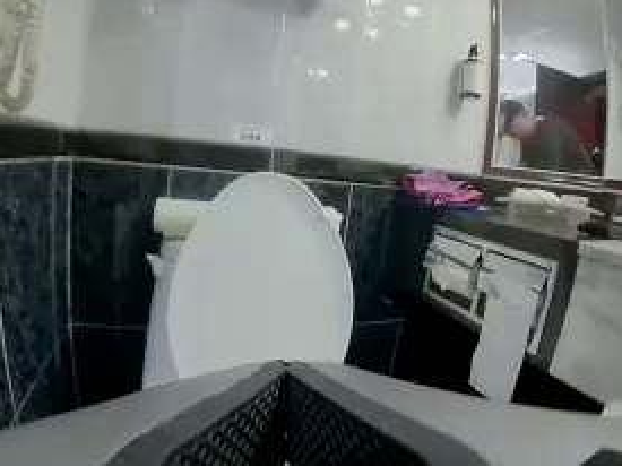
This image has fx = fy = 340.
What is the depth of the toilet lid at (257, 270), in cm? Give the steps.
Real size: about 32.8 cm
Endpoints: (174, 279), (347, 262)
Apparent size = sqrt((347 - 174)^2 + (279 - 262)^2) = 174 px
Distance from the camera = focal length * real size / apparent size = 340 * 32.8 / 174 = 64.1 cm
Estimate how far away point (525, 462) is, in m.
0.047
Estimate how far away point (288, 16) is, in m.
0.800
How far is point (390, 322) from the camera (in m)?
0.984
